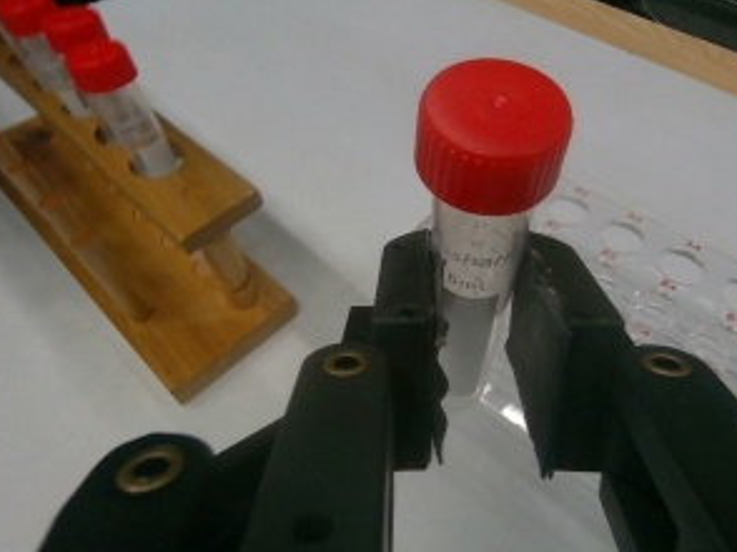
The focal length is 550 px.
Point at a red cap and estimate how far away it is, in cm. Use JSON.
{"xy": [497, 111], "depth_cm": 6.1}
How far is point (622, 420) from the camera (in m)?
0.07
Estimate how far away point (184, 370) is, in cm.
23.8
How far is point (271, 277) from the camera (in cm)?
27.1
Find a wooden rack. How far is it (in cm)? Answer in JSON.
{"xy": [134, 232], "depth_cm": 29.0}
